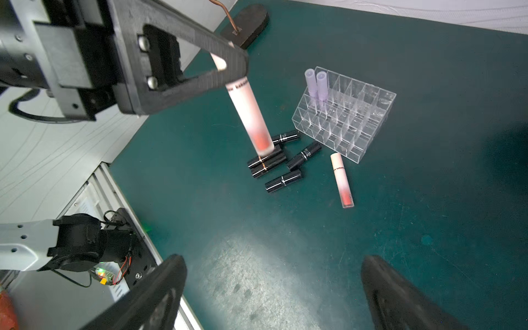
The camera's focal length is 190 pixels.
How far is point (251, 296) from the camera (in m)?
0.326
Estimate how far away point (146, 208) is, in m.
0.478
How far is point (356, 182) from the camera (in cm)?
33.3
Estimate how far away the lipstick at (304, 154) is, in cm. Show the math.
Physical size ≈ 7.8 cm
Endpoints: (288, 168), (319, 143)
Size in the image = √((319 − 288)² + (168 − 143)²) = 40 px
Depth = focal length × physical size / size in the image = 190 × 7.8 / 40 = 37.0 cm
